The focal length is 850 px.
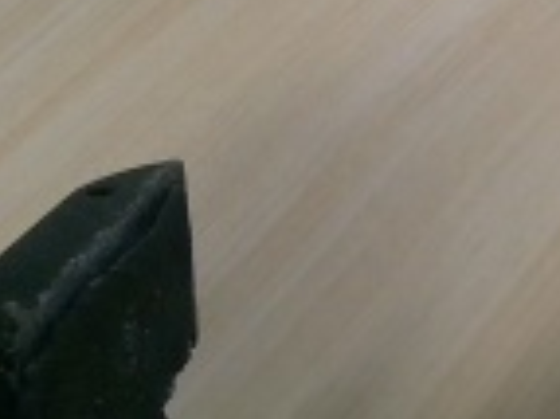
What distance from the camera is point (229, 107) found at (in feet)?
0.52

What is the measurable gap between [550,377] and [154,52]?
0.09 metres

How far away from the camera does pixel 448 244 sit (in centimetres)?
14.3

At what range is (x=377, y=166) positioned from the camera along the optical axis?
0.15 m

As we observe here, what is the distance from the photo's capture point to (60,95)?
0.16 meters

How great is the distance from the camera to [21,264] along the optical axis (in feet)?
0.25

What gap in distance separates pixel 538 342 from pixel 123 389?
77mm

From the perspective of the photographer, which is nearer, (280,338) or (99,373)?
(99,373)

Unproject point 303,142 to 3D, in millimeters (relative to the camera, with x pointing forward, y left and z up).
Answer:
(154, -5, 12)

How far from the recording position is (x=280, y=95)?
0.521 ft

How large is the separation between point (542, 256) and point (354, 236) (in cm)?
3.2

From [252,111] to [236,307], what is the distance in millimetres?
37

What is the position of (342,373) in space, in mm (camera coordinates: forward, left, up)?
(136, -10, -26)

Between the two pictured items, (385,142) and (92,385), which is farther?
(385,142)

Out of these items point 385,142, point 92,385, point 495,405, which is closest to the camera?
point 92,385

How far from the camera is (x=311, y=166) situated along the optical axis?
152 mm

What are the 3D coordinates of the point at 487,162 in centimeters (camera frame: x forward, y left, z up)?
(14.9, -3.7, 0.8)

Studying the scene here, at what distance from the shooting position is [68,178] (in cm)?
15.6

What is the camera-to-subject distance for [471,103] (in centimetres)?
15.4

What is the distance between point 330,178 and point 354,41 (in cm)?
2.9

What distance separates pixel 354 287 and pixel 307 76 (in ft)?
0.14

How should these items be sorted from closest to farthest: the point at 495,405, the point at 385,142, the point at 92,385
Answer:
1. the point at 92,385
2. the point at 495,405
3. the point at 385,142
